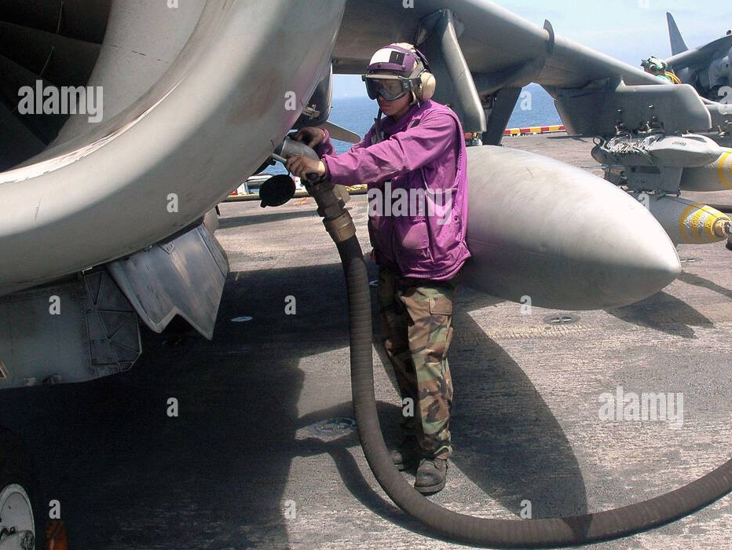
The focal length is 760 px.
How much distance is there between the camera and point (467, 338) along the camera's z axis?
5.90 m

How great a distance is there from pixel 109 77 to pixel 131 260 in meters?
1.15

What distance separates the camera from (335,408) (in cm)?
481

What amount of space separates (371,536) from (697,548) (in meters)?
1.35

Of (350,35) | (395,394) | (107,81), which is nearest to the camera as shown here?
(107,81)

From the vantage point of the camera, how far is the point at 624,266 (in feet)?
9.77

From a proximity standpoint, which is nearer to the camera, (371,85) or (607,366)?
(371,85)

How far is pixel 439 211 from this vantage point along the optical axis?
148 inches

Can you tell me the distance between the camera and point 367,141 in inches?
161

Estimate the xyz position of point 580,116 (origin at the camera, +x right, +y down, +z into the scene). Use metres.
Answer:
(2.55, -1.88, 8.77)

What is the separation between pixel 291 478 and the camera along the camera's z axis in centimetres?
391

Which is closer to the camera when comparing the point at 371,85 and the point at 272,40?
the point at 272,40

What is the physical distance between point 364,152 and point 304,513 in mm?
1681

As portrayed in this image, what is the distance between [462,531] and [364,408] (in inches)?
27.6

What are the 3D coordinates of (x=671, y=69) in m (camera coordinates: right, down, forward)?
(9.09, -6.10, 21.76)

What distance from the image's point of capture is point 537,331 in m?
5.98

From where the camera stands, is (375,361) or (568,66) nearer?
(375,361)

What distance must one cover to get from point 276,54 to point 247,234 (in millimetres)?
9793

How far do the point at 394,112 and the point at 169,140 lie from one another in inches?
82.1

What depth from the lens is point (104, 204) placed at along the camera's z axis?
195cm

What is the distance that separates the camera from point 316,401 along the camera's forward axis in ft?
16.2

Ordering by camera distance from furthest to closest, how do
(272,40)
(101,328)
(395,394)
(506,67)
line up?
(506,67) > (395,394) > (101,328) > (272,40)

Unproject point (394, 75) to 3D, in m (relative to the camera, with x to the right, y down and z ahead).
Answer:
(0.14, -0.99, 3.71)
